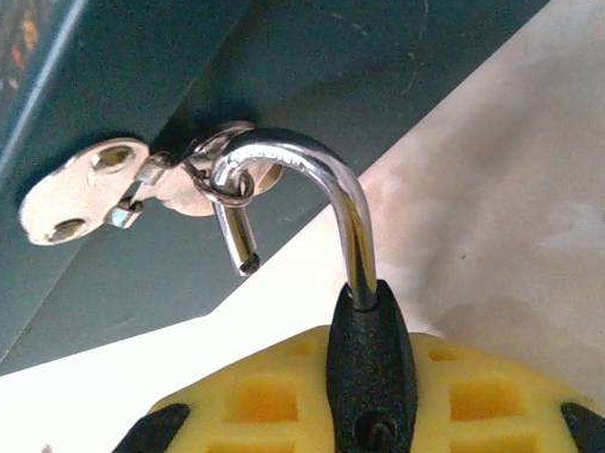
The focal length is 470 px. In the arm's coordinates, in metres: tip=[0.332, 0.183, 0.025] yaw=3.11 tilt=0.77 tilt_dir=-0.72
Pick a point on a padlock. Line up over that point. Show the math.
Padlock: at (355, 387)
Where the gripper would land: (407, 334)
Error right in the image ~ 0.014 m (as if seen from straight overhead; perspective puts the point's pixel left of the landing spot)
Error up in the image ~ 0.004 m
Image right, in the arm's axes = (cos(yaw), sin(yaw)) = (cos(3.11), sin(3.11)) = (-1.000, 0.032)
Image up, in the arm's axes = (-sin(yaw), cos(yaw)) = (-0.032, -1.000)
Move = error right * image right + error up * image up = 0.014 * (-1.000, 0.032) + 0.004 * (-0.032, -1.000) = (-0.014, -0.004) m
Goal = tip + move = (0.332, 0.183) + (-0.014, -0.004) = (0.318, 0.179) m
Length of the move = sqrt((-0.014)**2 + (-0.004)**2) = 0.015 m
Lined up before the move (within 0.02 m)? 0.015 < 0.02, so yes
